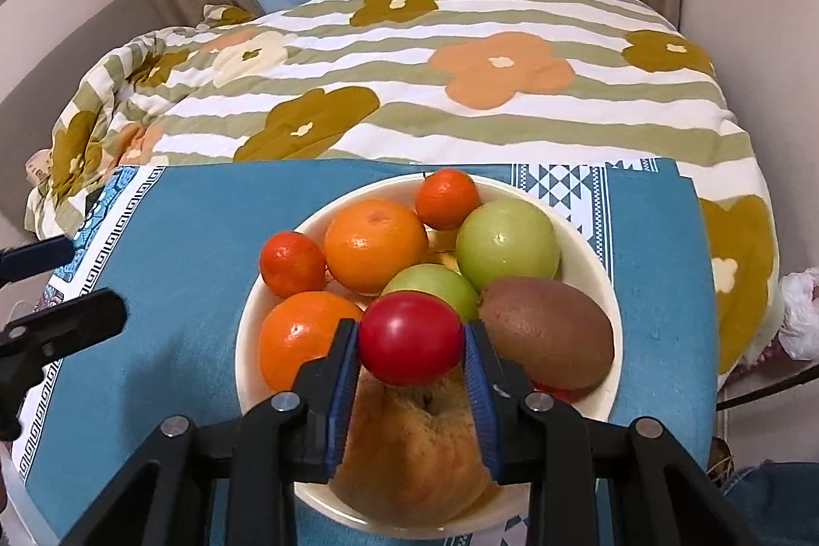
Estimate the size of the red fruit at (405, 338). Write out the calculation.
True span ≈ 3.1 cm
Endpoints: (359, 338), (464, 338)
Apparent span = 464 - 359 = 105 px
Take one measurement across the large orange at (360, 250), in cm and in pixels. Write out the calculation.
True span ≈ 5.4 cm
Endpoints: (330, 272), (414, 213)
Apparent span = √((414 - 330)² + (272 - 213)²) = 103 px
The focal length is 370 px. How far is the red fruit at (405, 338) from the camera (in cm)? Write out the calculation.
Distance = focal length · true span / apparent span = 370 · 3.1 / 105 = 10.9 cm
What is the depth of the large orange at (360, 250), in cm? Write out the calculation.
Distance = focal length · true span / apparent span = 370 · 5.4 / 103 = 19.4 cm
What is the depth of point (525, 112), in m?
0.56
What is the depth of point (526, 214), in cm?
17.2
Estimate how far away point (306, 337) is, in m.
0.15
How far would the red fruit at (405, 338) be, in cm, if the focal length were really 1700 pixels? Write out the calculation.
Distance = focal length · true span / apparent span = 1700 · 3.1 / 105 = 50.2 cm
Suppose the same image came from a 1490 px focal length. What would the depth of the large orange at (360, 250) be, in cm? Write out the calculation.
Distance = focal length · true span / apparent span = 1490 · 5.4 / 103 = 78.1 cm
